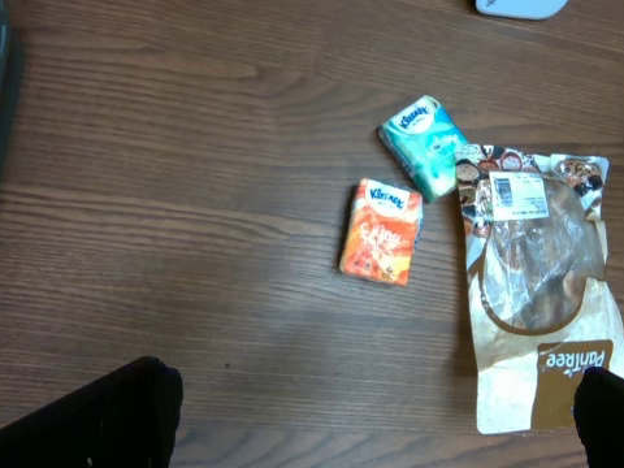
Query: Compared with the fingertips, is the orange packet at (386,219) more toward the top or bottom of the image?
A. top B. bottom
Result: A
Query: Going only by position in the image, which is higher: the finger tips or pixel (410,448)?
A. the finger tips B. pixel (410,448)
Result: A
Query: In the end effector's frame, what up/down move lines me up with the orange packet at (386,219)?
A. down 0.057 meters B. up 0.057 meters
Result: A
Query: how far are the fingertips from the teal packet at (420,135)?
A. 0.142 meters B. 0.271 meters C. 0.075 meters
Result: B
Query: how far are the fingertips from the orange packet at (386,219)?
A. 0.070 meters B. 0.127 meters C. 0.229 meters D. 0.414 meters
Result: C
